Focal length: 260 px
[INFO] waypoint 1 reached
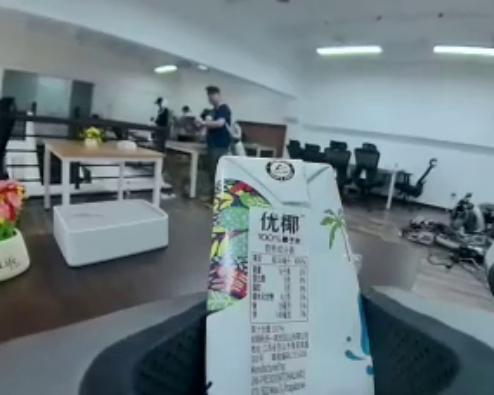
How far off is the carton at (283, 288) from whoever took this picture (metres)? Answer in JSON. {"result_m": 0.10}
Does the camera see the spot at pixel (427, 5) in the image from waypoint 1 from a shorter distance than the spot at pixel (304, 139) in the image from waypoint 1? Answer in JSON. {"result": true}
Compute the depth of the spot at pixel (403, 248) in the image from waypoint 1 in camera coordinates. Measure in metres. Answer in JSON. {"result_m": 0.80}
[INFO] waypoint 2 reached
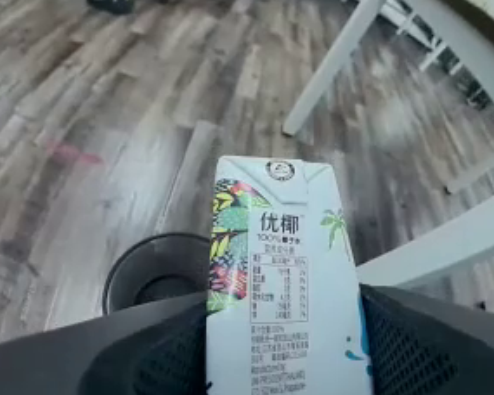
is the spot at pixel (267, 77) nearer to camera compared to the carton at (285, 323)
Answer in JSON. {"result": false}
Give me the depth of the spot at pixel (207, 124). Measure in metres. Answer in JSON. {"result_m": 0.96}
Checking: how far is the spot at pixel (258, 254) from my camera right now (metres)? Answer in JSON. {"result_m": 0.09}
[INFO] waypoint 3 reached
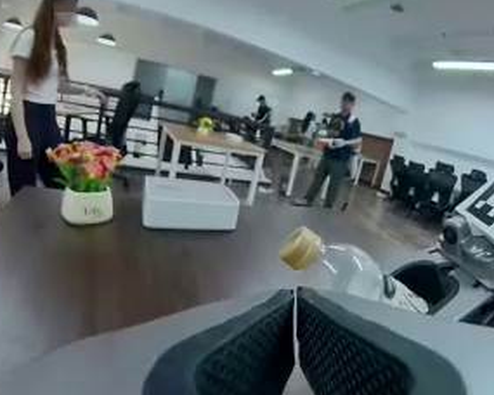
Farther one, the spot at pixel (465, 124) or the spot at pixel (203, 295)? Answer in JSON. {"result": "spot at pixel (465, 124)"}
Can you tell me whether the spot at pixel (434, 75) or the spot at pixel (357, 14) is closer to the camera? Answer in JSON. {"result": "spot at pixel (357, 14)"}
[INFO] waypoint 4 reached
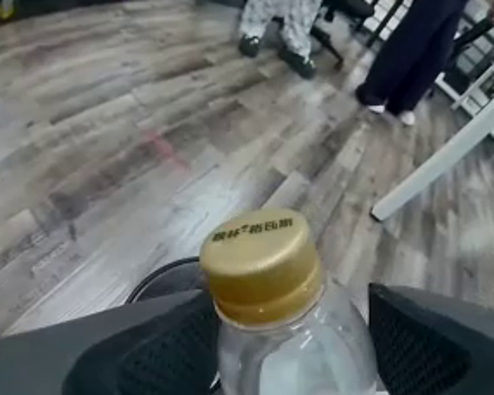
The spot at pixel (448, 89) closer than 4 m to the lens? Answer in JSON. {"result": true}
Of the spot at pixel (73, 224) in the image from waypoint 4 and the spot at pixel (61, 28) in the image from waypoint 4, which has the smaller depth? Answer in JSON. {"result": "spot at pixel (73, 224) in the image from waypoint 4"}
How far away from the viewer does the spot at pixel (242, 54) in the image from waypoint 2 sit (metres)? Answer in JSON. {"result_m": 1.25}
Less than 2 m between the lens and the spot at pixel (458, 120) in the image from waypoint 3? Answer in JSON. {"result": false}
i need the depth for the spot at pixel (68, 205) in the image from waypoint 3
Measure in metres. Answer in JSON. {"result_m": 0.56}
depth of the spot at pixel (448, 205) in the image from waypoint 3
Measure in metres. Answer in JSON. {"result_m": 3.73}
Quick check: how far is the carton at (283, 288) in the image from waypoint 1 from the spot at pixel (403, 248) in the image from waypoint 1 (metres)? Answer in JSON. {"result_m": 0.88}
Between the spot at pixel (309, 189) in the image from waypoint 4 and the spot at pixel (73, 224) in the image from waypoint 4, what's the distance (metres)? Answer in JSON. {"result_m": 0.70}
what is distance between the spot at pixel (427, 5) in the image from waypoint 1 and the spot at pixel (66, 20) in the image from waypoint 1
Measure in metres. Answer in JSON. {"result_m": 5.00}
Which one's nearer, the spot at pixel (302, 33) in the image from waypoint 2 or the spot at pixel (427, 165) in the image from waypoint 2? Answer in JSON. {"result": "spot at pixel (427, 165) in the image from waypoint 2"}
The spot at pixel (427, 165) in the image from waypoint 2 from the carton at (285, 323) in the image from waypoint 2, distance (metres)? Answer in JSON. {"result_m": 1.65}
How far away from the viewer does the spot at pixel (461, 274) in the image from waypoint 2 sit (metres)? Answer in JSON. {"result_m": 1.00}
